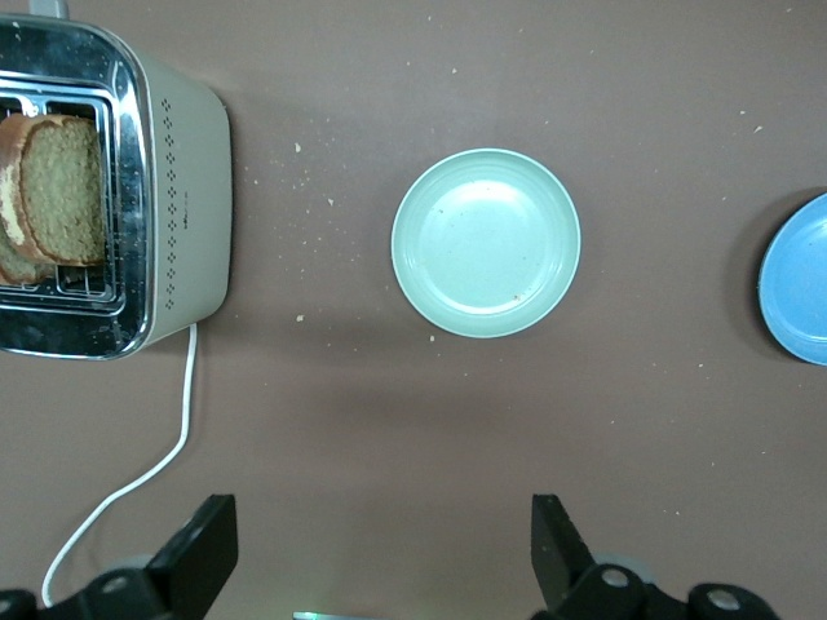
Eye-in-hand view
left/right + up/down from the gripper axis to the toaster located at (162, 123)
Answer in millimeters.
In the end effector's frame, pointing the fingers straight at the toaster located at (162, 123) calls for a shift of 187 millimeters to the left and 191 millimeters up.

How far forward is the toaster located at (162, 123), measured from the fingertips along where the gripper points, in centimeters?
In the gripper's forward direction, the gap from the tips to the toaster located at (162, 123) measures 23.5 centimeters.

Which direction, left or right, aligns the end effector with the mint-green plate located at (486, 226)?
For alignment with the mint-green plate located at (486, 226), the direction of travel is right.

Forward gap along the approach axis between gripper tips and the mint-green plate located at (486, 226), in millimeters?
To be level with the mint-green plate located at (486, 226), the gripper must still advance 391 millimeters.

